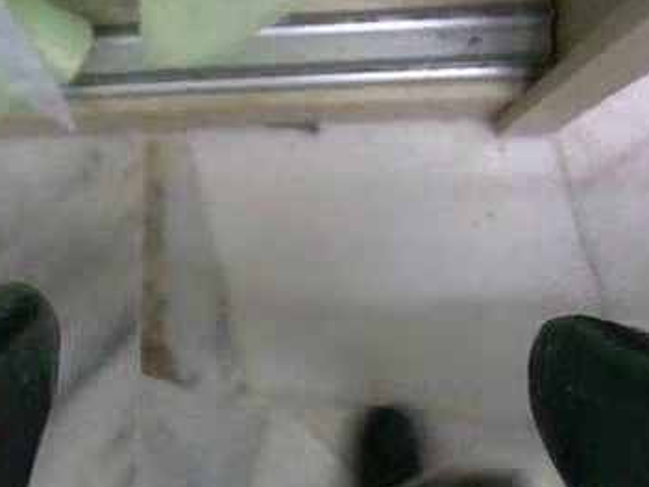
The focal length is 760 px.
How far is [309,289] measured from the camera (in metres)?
0.640

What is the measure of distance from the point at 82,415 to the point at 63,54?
0.332 m

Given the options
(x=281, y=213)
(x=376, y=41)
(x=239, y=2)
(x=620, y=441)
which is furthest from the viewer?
(x=281, y=213)

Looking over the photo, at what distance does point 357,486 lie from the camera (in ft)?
2.021

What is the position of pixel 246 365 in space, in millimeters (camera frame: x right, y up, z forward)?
(-66, -103, 624)

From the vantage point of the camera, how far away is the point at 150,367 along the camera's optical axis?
2.042 feet

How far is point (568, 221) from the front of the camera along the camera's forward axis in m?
0.645

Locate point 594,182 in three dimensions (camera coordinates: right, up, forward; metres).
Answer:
(0.220, 0.049, 0.646)

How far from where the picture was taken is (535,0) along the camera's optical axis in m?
0.554

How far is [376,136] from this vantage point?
0.638 metres

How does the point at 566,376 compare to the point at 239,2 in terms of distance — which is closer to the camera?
the point at 566,376

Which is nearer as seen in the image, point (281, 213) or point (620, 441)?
point (620, 441)

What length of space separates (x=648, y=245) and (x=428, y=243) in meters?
0.180

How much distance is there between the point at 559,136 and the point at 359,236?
7.17 inches

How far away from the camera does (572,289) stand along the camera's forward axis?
64.3 centimetres

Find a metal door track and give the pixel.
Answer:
(302,41)

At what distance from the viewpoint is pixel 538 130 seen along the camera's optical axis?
0.631m

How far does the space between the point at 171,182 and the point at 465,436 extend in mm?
324
